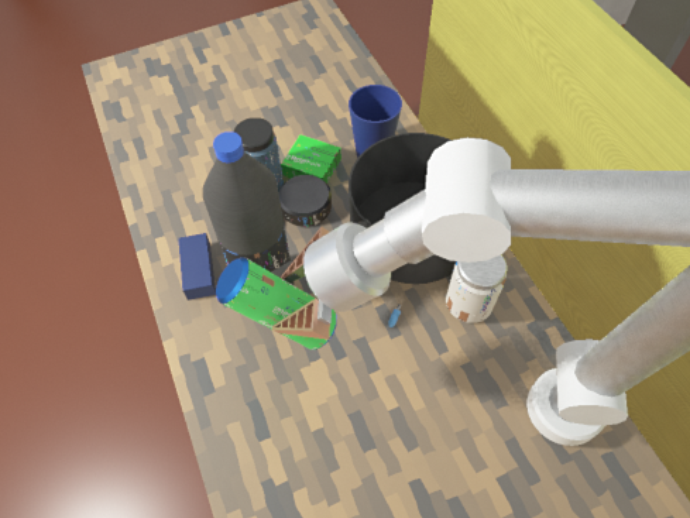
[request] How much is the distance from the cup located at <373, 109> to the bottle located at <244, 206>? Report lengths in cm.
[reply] About 40.5 centimetres.
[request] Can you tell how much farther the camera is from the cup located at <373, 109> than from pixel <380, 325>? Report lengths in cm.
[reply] About 13.0 centimetres.
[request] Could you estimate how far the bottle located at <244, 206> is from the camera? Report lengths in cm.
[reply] About 65.1 centimetres.
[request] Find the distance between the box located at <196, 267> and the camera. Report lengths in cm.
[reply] About 85.9 centimetres.
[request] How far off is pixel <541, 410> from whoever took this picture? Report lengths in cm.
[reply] About 74.0 centimetres.
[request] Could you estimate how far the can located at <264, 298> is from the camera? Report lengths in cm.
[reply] About 59.4 centimetres.
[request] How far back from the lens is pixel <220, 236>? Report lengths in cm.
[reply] About 70.6 centimetres.
